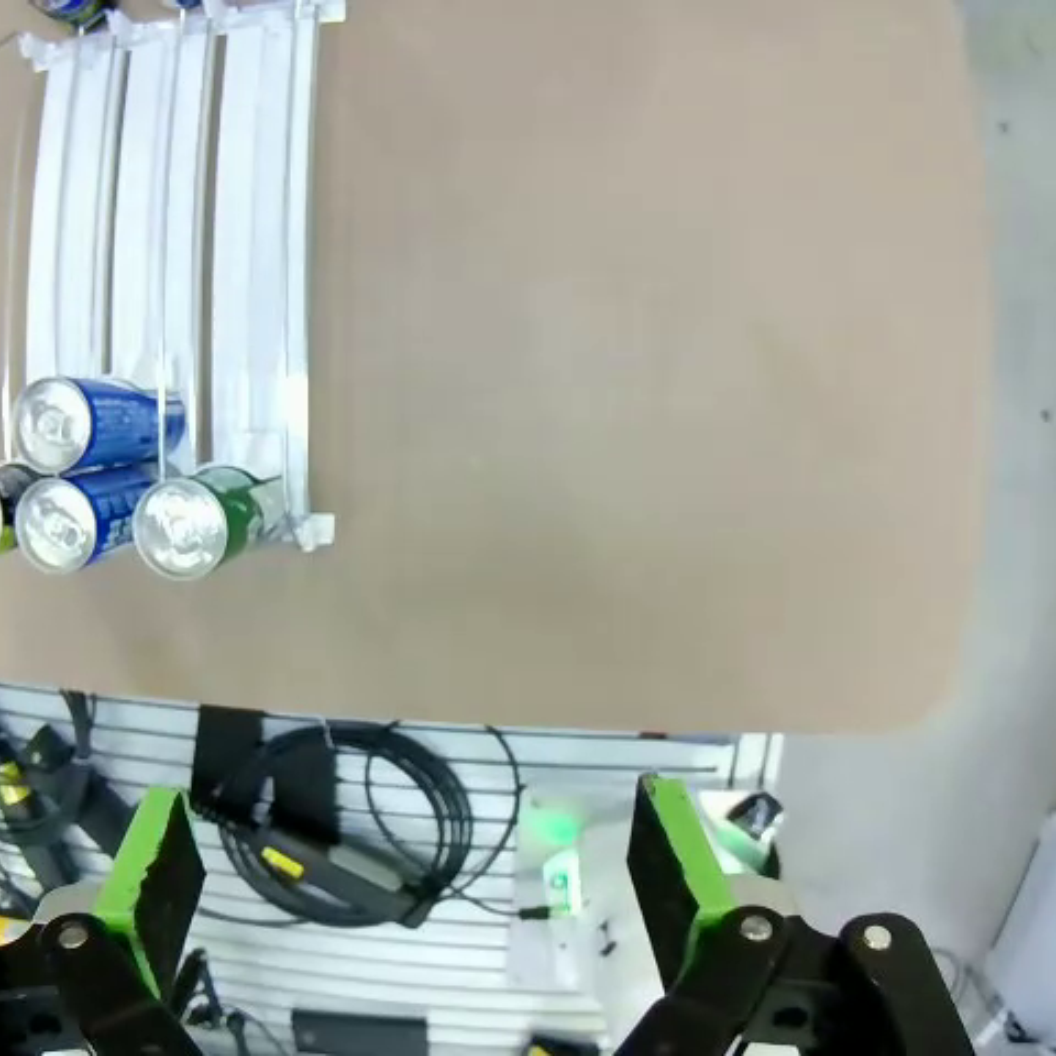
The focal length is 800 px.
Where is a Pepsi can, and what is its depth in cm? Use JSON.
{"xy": [71, 518], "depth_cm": 39.4}
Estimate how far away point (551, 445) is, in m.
0.51
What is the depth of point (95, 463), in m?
0.41
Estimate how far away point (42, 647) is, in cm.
57.0
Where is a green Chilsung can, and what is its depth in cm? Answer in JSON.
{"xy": [203, 518], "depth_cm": 38.7}
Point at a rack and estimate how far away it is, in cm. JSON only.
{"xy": [163, 298], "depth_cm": 50.6}
